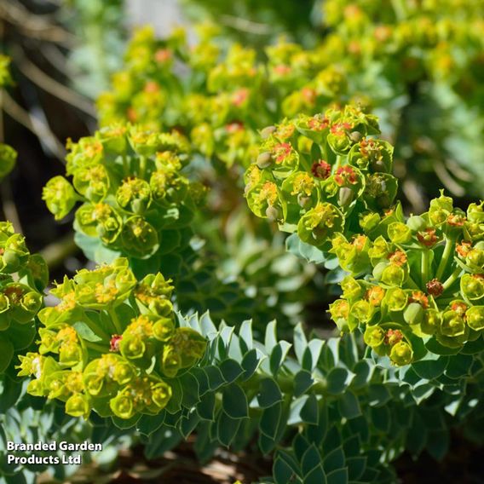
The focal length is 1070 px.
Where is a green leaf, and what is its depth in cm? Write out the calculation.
Pixel: (304, 250)
Edges: (285, 239), (324, 261)
Apparent span = √((324 − 285)² + (261 − 239)²) = 45 px
Real span ≈ 1.8 cm
Depth = focal length × real span / apparent span = 1070 × 1.8 / 45 = 42.8 cm
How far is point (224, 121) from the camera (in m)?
0.54
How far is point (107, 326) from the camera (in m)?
0.41
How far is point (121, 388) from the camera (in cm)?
38.2
